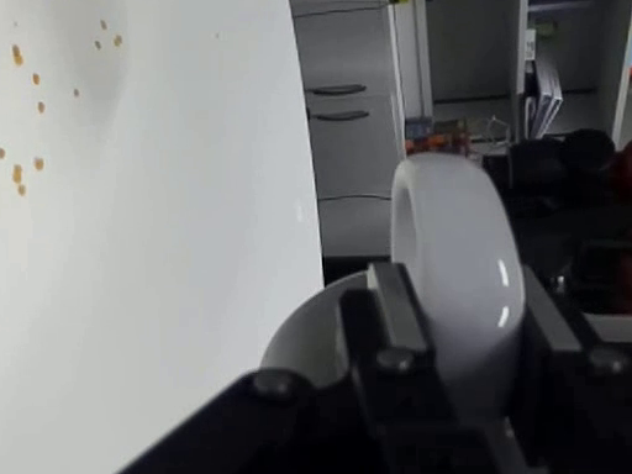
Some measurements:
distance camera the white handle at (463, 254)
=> 5.9 inches
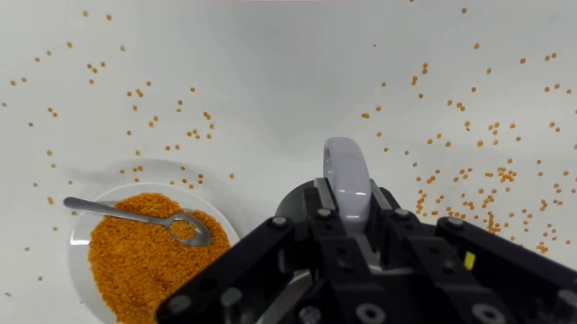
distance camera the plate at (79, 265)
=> 13.0 inches
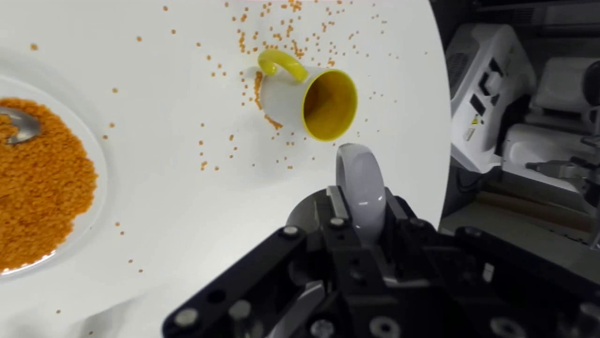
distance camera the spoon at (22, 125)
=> 11.0 inches
